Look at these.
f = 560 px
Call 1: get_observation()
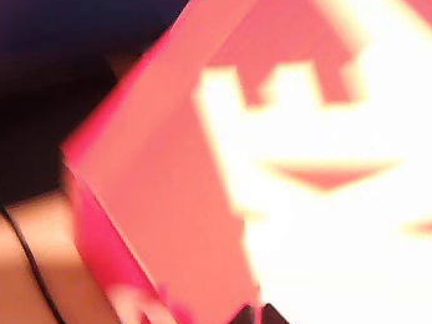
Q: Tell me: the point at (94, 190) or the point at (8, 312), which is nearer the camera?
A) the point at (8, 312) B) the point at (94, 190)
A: B
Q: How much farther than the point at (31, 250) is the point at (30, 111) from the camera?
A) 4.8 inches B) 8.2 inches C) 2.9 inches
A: C
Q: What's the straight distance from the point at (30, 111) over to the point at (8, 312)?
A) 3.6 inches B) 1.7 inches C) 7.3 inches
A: C
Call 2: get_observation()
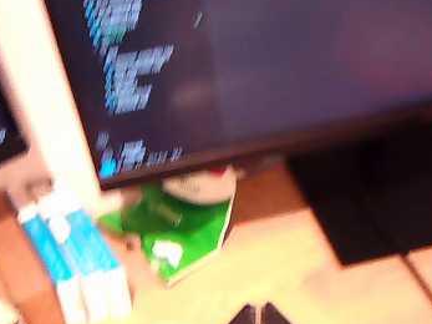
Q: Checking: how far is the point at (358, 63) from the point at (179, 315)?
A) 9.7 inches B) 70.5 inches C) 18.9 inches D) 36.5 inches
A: A
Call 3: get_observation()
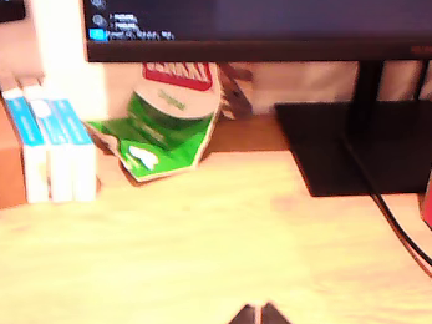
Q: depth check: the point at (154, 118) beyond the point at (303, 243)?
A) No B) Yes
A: B
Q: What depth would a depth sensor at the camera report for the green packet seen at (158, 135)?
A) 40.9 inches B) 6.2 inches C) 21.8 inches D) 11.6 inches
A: C
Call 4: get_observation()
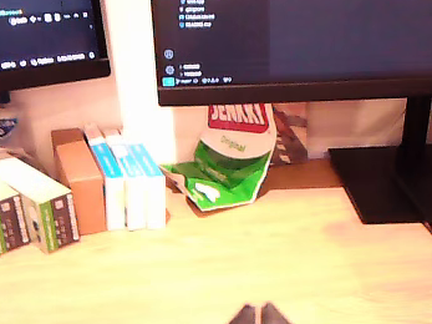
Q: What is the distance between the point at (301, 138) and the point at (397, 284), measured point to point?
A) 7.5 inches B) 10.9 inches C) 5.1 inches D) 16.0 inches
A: B
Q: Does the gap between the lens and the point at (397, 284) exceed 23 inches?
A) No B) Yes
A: A
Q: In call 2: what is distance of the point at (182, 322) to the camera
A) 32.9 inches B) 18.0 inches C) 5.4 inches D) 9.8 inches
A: B
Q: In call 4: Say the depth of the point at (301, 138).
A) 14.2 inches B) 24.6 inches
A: B
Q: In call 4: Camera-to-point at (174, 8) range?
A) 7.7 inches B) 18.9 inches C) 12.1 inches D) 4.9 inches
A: B
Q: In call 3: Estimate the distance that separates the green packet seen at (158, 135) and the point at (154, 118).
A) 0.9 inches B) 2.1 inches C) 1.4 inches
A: A
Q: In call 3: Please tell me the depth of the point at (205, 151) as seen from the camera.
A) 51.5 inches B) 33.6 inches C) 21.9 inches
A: C
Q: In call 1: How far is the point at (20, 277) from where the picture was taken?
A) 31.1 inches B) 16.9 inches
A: B
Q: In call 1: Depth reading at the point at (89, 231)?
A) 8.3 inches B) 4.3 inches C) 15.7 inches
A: C
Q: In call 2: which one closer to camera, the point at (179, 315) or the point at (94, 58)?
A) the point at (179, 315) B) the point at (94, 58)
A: B
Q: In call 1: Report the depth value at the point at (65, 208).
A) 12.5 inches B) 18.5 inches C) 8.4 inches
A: B
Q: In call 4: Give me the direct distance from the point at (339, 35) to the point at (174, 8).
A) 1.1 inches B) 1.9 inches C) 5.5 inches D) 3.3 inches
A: C
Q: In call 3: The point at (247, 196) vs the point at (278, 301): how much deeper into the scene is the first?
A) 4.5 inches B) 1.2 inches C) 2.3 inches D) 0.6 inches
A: A
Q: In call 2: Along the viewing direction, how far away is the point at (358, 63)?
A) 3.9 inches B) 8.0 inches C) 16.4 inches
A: C
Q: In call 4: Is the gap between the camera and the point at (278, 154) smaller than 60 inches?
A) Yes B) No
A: A
